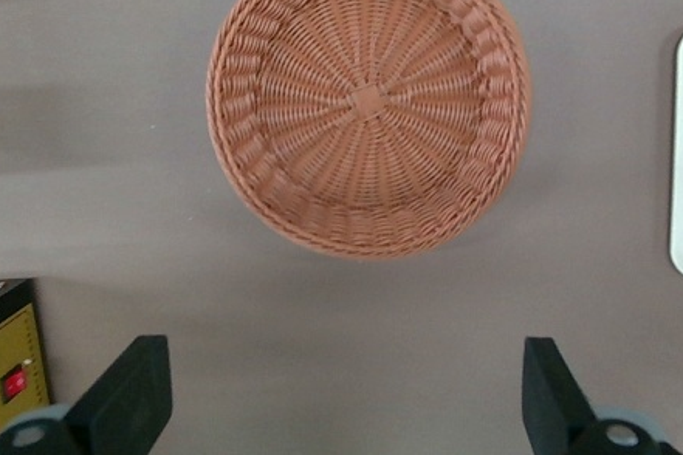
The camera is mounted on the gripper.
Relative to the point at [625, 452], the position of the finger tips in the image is higher.
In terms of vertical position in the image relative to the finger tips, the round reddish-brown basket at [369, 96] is further up.
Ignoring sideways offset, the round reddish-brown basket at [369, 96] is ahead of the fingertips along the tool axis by 43 centimeters.
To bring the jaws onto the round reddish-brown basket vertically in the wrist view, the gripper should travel 4 centimeters up.
